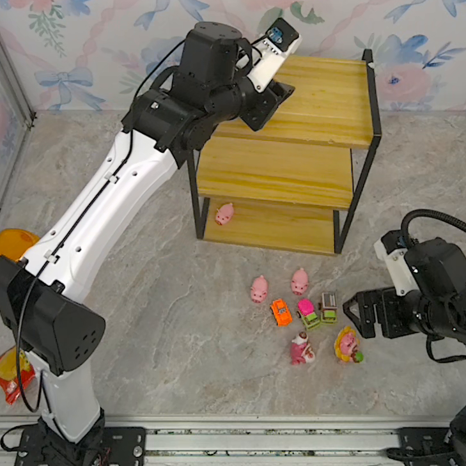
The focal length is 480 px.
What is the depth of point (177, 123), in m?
0.51
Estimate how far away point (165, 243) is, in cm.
99.9
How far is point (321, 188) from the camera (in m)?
0.87
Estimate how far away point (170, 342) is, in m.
0.87
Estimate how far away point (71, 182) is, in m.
1.10
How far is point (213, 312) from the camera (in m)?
0.91
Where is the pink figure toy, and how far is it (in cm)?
(302, 353), 81.7 cm
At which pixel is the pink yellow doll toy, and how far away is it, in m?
(347, 345), 0.817 m
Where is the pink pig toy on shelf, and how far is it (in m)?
(222, 216), 0.997 m
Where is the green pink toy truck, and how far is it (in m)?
(305, 307), 0.878 m
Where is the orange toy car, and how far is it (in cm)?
(282, 316), 87.7 cm
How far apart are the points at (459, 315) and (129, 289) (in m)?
0.59
